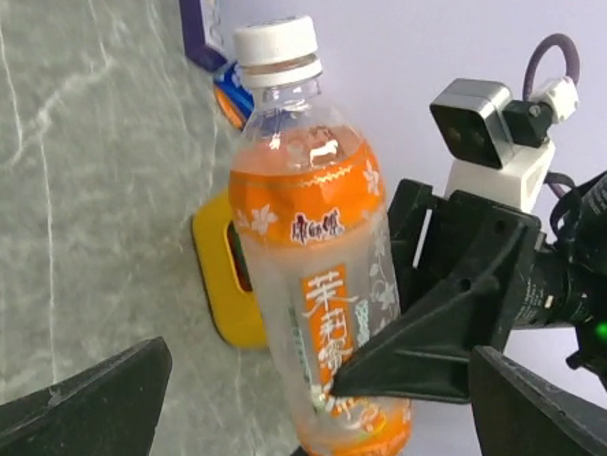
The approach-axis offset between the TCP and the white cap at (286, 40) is 11 cm.
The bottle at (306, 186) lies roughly 8 cm from the fingertips.
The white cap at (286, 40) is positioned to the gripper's left.
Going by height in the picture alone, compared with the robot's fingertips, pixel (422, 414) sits lower.
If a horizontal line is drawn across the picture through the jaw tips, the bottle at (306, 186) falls above it.
